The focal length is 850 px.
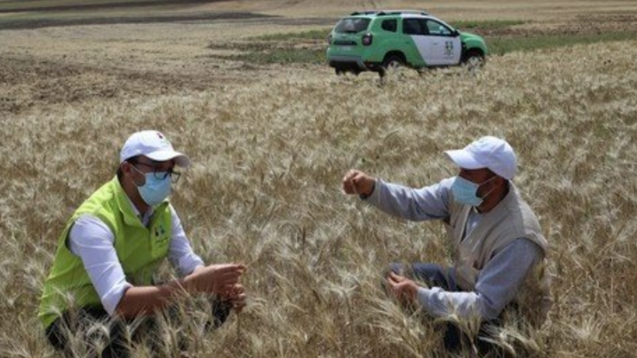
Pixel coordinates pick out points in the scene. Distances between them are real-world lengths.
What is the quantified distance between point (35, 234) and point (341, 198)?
2324 millimetres

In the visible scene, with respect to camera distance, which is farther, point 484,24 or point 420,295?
point 484,24

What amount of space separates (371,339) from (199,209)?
3.20 meters

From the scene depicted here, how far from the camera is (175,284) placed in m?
4.12

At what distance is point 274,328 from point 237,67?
27953 millimetres

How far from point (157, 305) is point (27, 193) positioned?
148 inches

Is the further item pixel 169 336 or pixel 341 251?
pixel 341 251

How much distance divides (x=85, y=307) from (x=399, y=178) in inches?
142

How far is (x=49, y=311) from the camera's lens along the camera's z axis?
4.05 m

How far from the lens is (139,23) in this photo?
6881 cm

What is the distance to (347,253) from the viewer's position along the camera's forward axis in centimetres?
499

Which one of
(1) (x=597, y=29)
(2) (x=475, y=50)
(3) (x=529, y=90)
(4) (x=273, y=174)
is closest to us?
(4) (x=273, y=174)

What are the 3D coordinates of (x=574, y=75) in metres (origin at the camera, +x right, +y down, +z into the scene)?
(4.91, -1.99, 16.39)

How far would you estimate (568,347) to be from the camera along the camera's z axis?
3615mm

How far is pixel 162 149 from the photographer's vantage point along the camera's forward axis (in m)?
4.48

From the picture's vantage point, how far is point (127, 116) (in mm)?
13875

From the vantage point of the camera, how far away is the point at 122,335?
402cm

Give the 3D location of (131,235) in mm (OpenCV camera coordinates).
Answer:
(-975, 296, 4441)

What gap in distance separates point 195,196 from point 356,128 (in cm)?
466

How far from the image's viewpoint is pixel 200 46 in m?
43.6

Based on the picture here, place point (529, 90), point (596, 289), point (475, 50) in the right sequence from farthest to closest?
point (475, 50), point (529, 90), point (596, 289)

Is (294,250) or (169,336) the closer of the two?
(169,336)

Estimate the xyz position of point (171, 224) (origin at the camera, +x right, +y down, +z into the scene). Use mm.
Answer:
(-828, 256, 4828)
